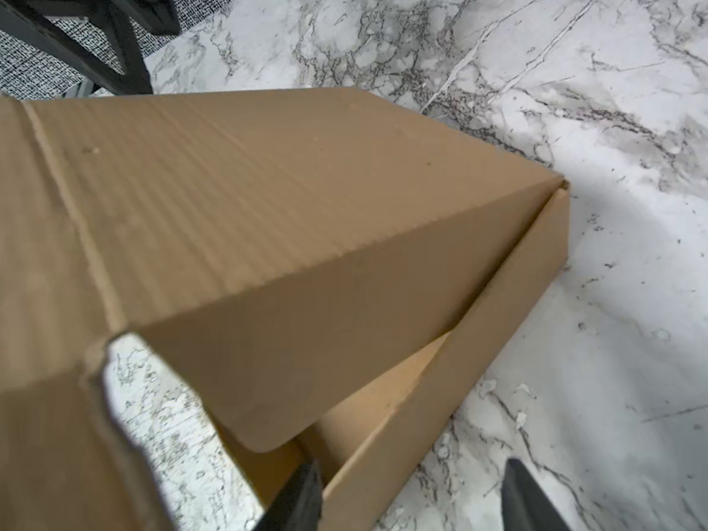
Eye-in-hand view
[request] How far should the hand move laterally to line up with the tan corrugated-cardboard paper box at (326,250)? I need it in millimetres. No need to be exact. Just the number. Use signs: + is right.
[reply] -21
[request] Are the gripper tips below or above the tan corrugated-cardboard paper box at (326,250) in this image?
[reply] below
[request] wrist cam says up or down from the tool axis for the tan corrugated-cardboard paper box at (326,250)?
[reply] up
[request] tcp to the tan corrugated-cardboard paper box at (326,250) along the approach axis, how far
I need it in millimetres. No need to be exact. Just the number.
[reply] 22
